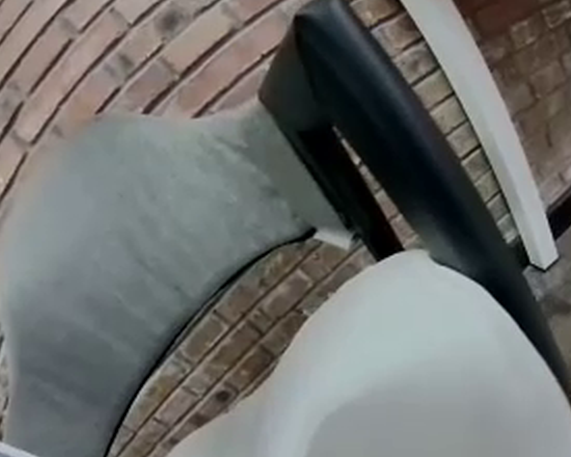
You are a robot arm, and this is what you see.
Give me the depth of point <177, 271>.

Roughly 360mm from the viewpoint.

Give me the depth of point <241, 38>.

Roughly 494mm from the viewpoint.

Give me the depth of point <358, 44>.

Roughly 84mm from the viewpoint.

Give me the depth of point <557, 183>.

Roughly 600mm from the viewpoint.

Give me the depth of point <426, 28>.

Roughly 476mm from the viewpoint.

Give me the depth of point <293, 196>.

Roughly 245mm from the viewpoint.

